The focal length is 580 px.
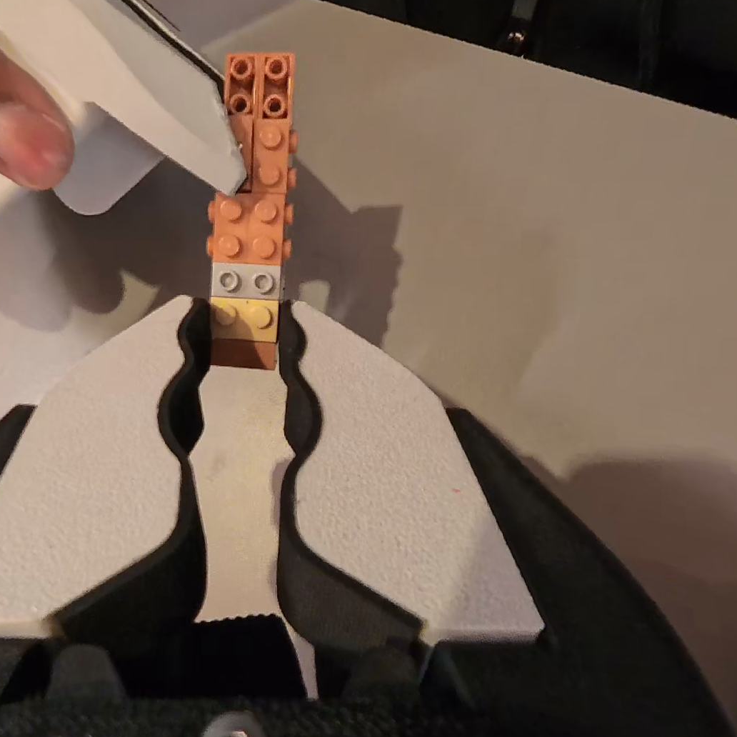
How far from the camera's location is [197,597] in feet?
0.251

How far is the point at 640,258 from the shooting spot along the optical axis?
20.0cm

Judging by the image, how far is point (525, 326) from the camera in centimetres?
19.8

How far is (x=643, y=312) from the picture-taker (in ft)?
0.644

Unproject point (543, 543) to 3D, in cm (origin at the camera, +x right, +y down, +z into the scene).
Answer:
(2.0, 2.2, 7.9)

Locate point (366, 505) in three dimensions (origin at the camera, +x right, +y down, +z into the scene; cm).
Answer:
(-0.1, 1.8, 7.8)

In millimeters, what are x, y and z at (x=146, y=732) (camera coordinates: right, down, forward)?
(-19, 32, 47)

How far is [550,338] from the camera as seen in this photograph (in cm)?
19.7

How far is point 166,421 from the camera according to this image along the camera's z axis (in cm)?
8.5

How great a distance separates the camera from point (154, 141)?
0.106m

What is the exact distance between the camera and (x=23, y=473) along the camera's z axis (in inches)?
2.82

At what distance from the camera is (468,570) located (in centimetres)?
7.3
